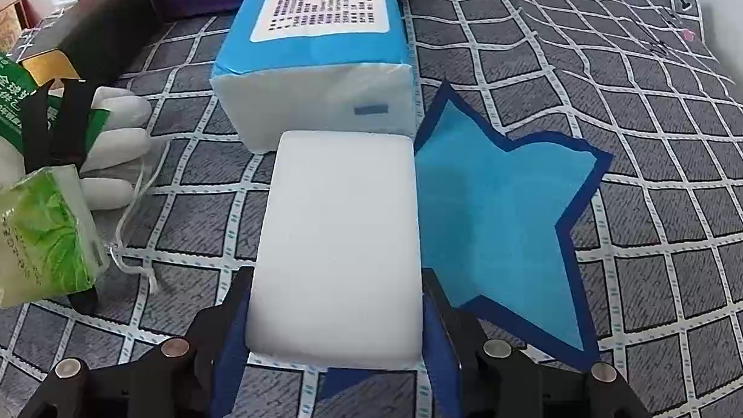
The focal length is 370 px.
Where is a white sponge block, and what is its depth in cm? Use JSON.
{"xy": [336, 292], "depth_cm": 10.0}
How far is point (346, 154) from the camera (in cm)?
13.1
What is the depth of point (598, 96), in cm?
18.6
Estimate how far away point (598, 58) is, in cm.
20.7
